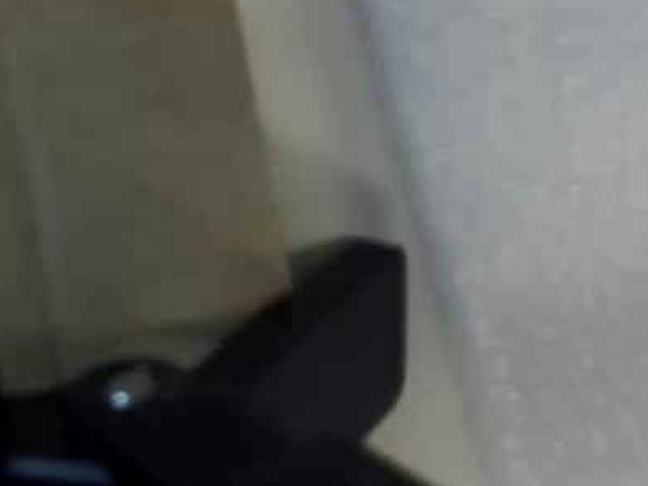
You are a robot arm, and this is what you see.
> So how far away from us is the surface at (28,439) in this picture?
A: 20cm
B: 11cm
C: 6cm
B
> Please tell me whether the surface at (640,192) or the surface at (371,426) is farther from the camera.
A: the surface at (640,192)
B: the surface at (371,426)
A
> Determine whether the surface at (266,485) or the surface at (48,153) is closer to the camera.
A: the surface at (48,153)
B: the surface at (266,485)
B
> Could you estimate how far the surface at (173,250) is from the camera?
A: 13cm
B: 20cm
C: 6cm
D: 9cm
A
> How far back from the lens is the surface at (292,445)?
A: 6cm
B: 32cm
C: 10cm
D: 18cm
C
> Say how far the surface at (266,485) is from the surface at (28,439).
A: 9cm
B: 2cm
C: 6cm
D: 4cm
B
